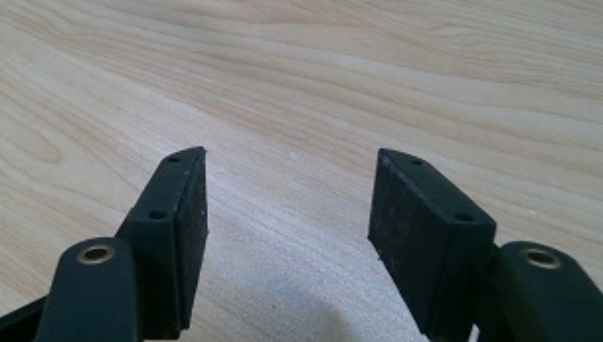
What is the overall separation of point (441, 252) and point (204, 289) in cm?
7.6

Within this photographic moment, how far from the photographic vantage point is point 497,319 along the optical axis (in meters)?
0.070

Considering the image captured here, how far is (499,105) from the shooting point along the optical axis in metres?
0.185

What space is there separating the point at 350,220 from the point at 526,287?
0.083m

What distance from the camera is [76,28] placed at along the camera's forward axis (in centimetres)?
19.9

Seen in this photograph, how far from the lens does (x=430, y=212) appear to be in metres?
0.079

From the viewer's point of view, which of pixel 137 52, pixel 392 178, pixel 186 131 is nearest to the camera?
pixel 392 178

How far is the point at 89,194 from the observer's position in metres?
0.142

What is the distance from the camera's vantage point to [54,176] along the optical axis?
0.146 m

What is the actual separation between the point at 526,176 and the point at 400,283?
0.096m

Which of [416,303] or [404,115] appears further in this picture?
[404,115]

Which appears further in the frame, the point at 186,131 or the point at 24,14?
the point at 24,14

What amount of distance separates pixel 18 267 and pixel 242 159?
0.081 metres

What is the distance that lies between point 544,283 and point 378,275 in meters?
0.072

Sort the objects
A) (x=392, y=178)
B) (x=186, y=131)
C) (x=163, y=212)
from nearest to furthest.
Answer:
(x=163, y=212)
(x=392, y=178)
(x=186, y=131)

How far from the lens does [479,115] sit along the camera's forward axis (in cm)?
18.1

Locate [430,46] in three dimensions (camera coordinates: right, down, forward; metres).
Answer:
(0.059, -0.058, 0.206)

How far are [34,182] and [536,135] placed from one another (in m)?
0.189

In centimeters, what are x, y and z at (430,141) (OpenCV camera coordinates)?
(4.8, -1.1, 17.0)

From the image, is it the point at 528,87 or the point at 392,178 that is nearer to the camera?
the point at 392,178

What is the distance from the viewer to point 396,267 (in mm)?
93

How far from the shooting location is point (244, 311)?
12.4 cm

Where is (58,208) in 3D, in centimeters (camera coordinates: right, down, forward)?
(-8.3, 1.3, 13.8)
